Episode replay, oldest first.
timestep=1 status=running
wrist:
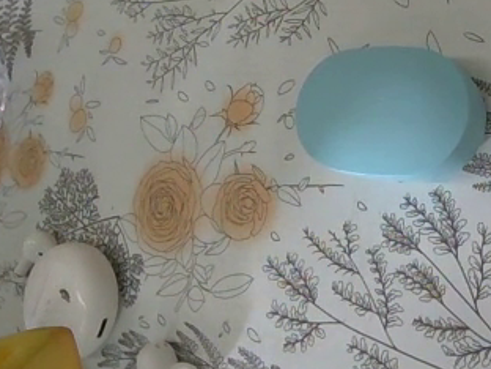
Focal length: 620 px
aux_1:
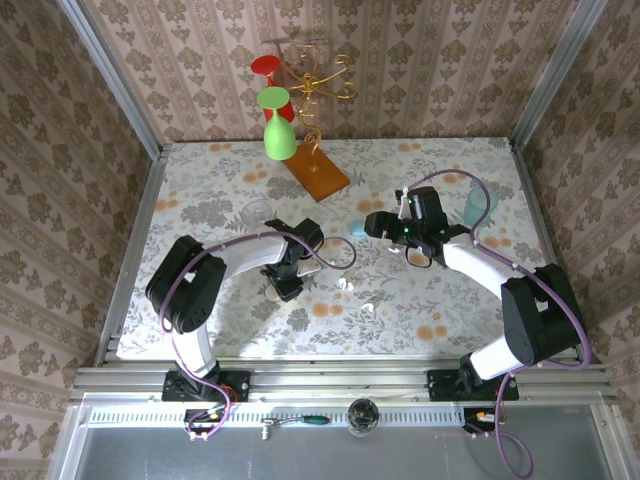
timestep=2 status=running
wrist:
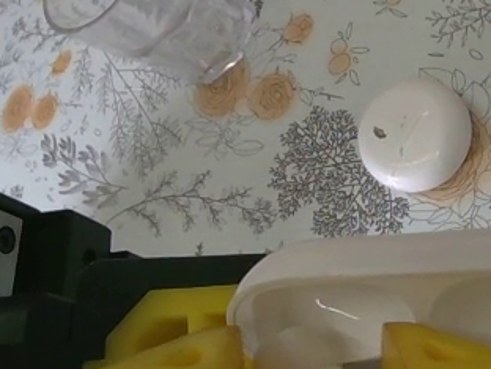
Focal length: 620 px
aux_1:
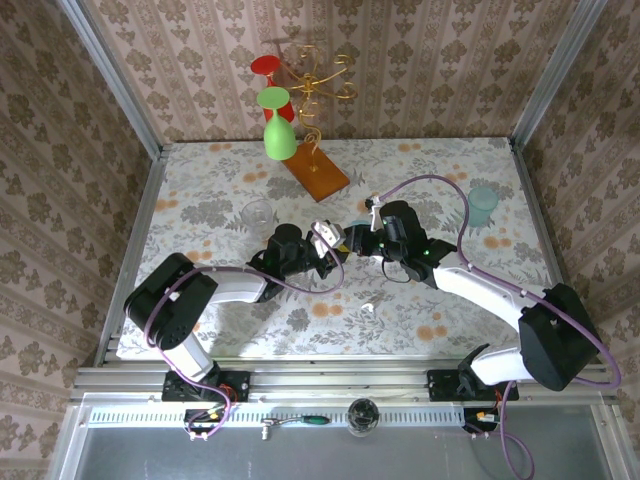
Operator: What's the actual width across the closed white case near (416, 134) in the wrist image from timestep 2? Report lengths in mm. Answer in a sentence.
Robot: The real-world width of the closed white case near (416, 134) in the wrist image from timestep 2 is close to 49 mm.
